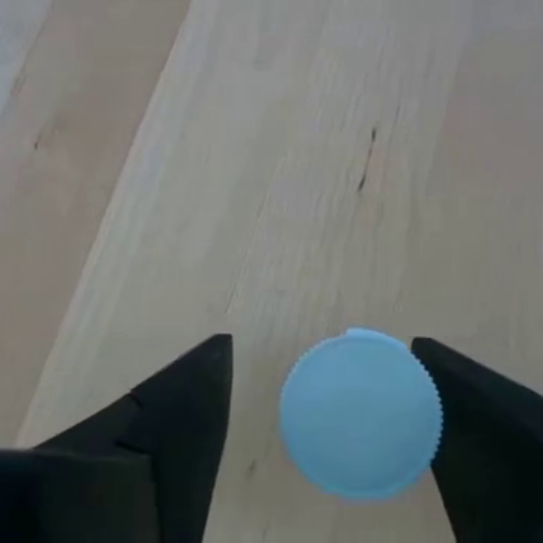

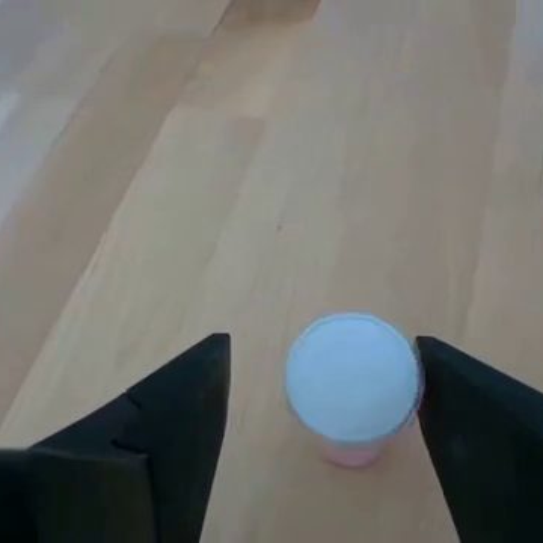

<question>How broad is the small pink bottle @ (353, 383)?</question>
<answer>0.027 metres</answer>
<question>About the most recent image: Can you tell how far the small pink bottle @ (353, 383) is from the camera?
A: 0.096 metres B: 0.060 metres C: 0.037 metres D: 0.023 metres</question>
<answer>A</answer>
